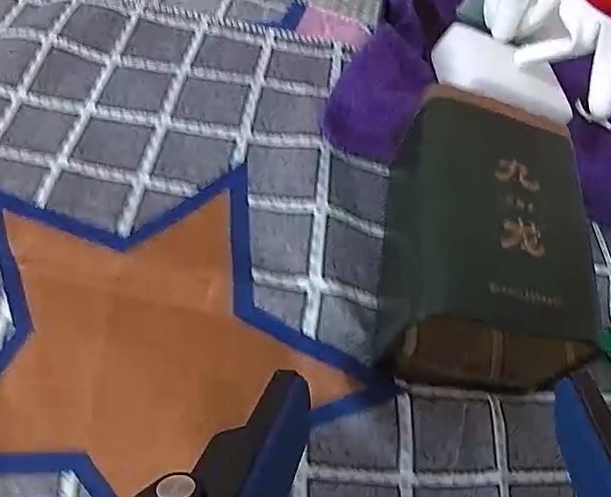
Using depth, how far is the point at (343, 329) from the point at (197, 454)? 8.0 centimetres
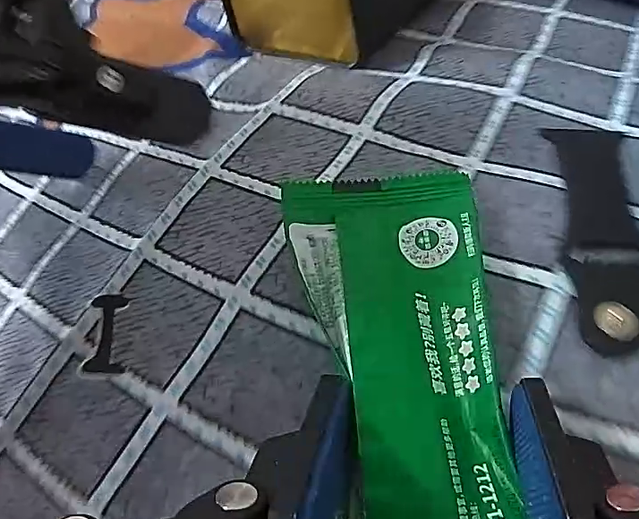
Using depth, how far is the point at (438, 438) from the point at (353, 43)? 17.2 centimetres
